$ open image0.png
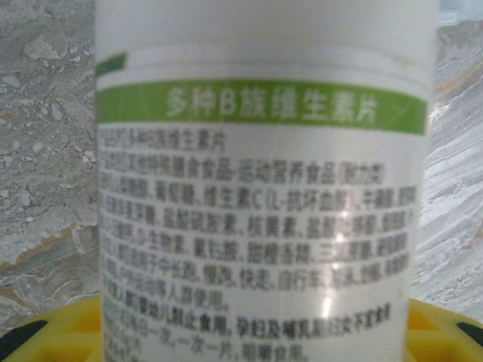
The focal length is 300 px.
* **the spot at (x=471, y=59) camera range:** 115mm.
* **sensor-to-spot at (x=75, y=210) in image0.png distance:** 121mm.
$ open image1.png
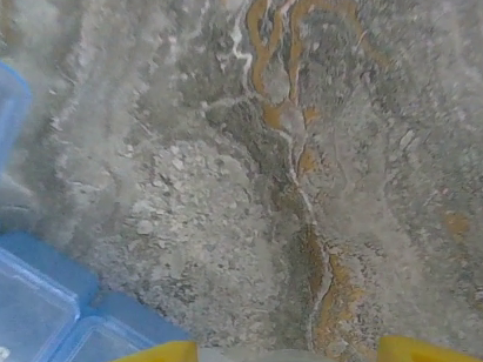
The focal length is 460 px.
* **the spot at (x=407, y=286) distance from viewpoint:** 131mm.
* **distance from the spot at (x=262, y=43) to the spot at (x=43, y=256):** 76mm.
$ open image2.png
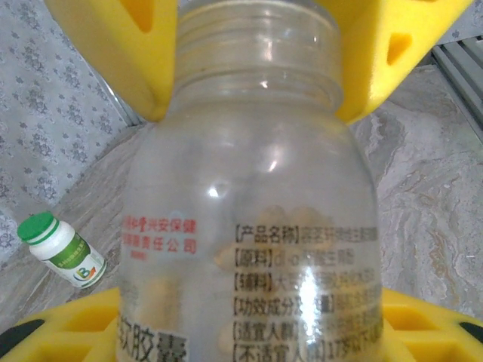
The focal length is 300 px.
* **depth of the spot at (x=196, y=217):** 44mm.
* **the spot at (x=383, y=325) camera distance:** 60mm.
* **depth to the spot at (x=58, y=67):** 640mm.
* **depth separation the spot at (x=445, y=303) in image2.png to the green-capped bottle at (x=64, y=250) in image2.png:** 106mm.
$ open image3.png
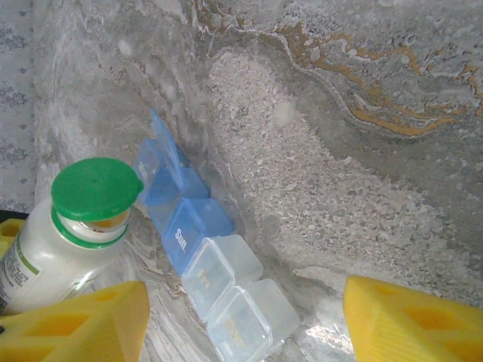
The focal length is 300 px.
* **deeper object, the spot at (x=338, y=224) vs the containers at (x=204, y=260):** The containers at (x=204, y=260).
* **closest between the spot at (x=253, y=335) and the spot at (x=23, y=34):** The spot at (x=253, y=335).
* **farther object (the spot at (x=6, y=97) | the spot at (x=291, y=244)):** The spot at (x=6, y=97).
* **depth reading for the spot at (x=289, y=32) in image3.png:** 136mm.
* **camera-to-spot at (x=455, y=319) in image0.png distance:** 63mm.
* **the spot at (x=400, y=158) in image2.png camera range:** 383mm.
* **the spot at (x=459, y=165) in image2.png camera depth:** 345mm.
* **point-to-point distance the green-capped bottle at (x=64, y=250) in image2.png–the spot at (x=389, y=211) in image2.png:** 381mm.
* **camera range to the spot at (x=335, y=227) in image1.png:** 127mm.
